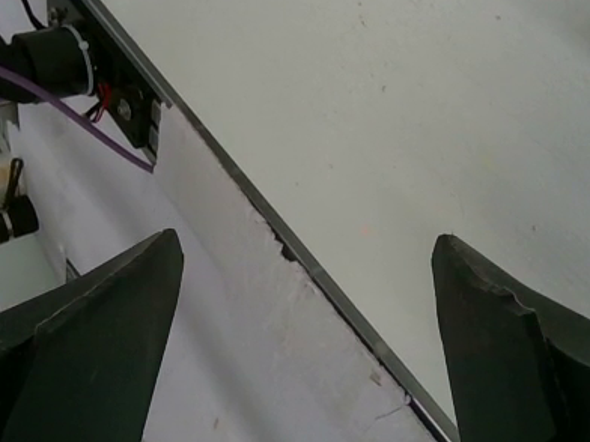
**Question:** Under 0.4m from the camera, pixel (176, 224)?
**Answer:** nope

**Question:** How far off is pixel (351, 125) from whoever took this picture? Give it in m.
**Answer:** Somewhere near 0.306m.

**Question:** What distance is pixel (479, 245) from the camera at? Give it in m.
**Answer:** Depth: 0.266m.

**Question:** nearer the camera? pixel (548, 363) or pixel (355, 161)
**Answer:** Pixel (548, 363), by the look of it.

